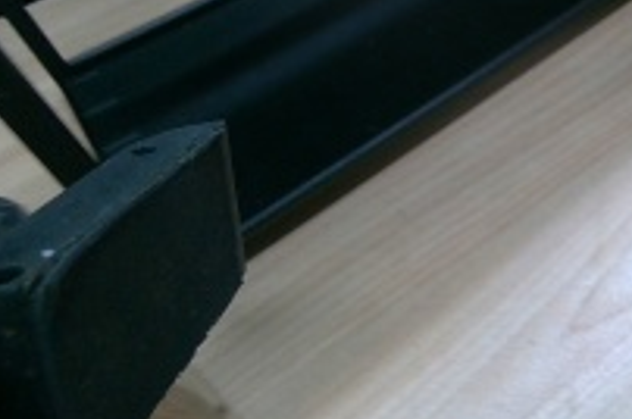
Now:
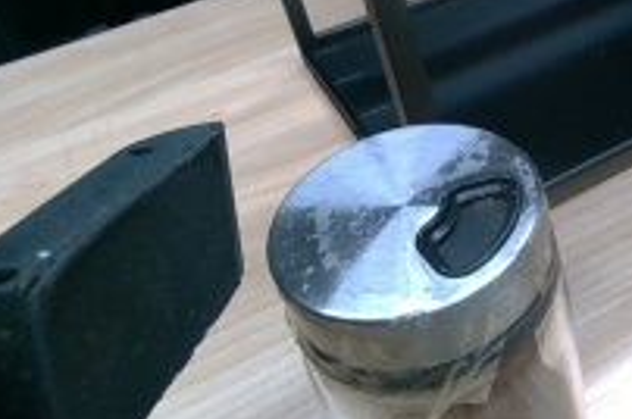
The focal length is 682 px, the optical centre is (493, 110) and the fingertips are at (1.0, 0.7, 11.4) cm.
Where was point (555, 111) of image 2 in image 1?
[307, 117]
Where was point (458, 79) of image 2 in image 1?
[219, 92]
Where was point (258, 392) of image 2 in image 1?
out of view
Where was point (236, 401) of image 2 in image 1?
out of view
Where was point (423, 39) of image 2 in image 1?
[189, 51]
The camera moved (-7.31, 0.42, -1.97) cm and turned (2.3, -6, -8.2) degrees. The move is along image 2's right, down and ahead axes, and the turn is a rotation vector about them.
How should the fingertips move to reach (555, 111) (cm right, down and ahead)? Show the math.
Match in image 1: (307, 117)
Lens distortion: small
Without the rotation = (307, 117) rotated by (-2.3, 6, 8.2) degrees = (381, 123)
Disparity in x = 381 - 555 = -174 px
Pixels from centre = 381 - 493 = -112 px
Depth = (focal length * move right - pixels from centre * move ahead) / disparity = (682 * (-7.31) - (-112) * (-1.97)) / (-174) = (-4985.42 - 220.64) / (-174) = -5206.06 / (-174) = 29.9 cm
Right of the camera = (x - centre x) * depth / focal length = (555 - 493) * 29.9 / 682 = 2.7 cm
Down from the camera = (y - centre y) * depth / focal length = (111 - 110) * 29.9 / 682 = 0.0 cm
From the fingertips = (right, down, depth) - fingertips = (2.7, 0.0, 29.9) - (1.0, 0.7, 11.4) = (1.7, -0.7, 18.5) cm
Is that point where the fingertips would close? no
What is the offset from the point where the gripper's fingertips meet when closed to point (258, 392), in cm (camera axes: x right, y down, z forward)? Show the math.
Match in image 1: out of view, so can't triangulate
Depth by eye ≈ 21.1 cm
Right of the camera = (x - centre x) * depth / focal length = (258 - 493) * 21.1 / 682 = -7.3 cm
Down from the camera = (y - centre y) * depth / focal length = (392 - 110) * 21.1 / 682 = 8.7 cm
From the fingertips = (right, down, depth) - fingertips = (-7.3, 8.7, 21.1) - (1.0, 0.7, 11.4) = (-8.3, 8.0, 9.7) cm
Is that point where the fingertips would close? no
